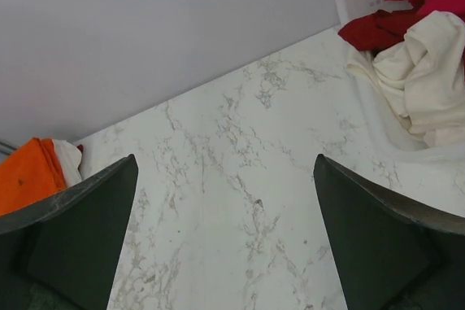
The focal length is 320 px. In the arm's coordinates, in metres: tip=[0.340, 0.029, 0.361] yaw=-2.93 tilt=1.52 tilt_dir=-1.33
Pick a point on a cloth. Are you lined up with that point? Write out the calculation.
Cloth: pixel (419, 74)
Going straight down, the gripper lands at: (367, 282)
Gap right in the image ≈ 0.129 m
Gap up in the image ≈ 0.181 m
Image right, in the arm's axes = (cos(yaw), sin(yaw)) = (cos(-2.93), sin(-2.93)) = (-0.978, -0.210)
Image up, in the arm's axes = (-sin(yaw), cos(yaw)) = (0.210, -0.978)
Move = gap right × image right + gap up × image up = 0.129 × (-0.978, -0.210) + 0.181 × (0.210, -0.978) = (-0.088, -0.204) m
New position = tip + move = (0.340, 0.029) + (-0.088, -0.204) = (0.252, -0.175) m
Length of the move = √((-0.088)² + (-0.204)²) = 0.222 m
Lined up (within 0.02 m)? 0.222 ≥ 0.02, so no
